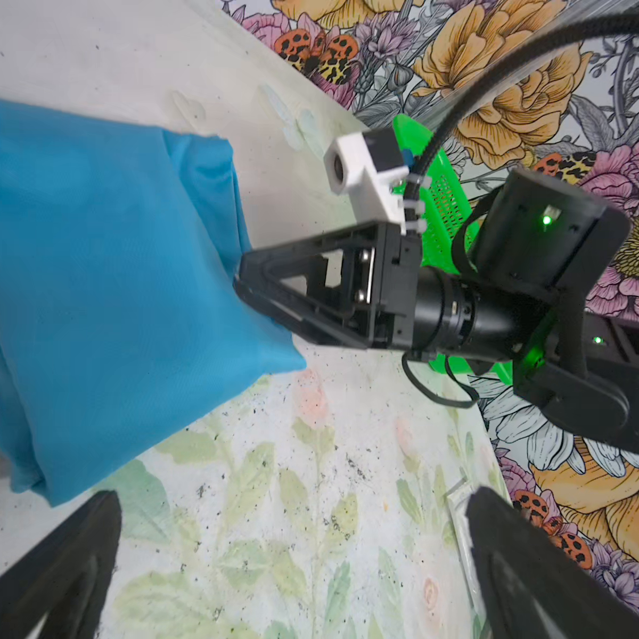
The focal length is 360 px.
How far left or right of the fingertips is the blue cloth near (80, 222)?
0.115 m to the left.
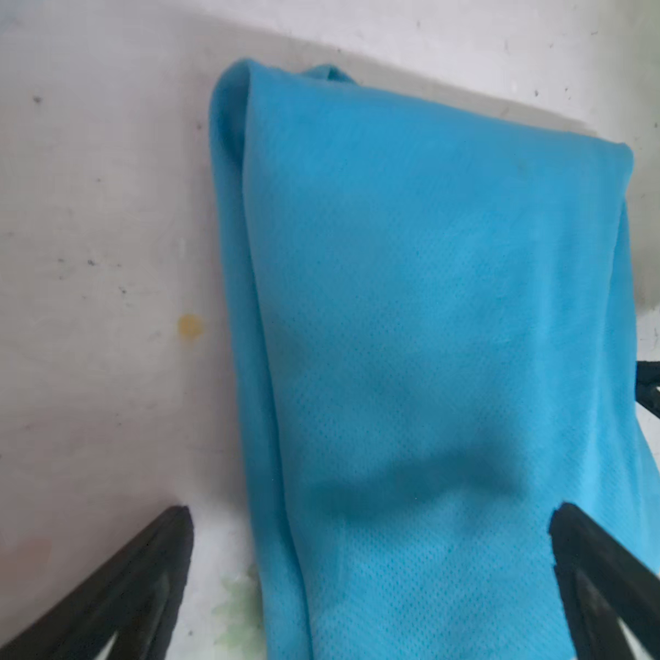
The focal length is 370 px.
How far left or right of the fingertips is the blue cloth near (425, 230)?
0.013 m to the right.
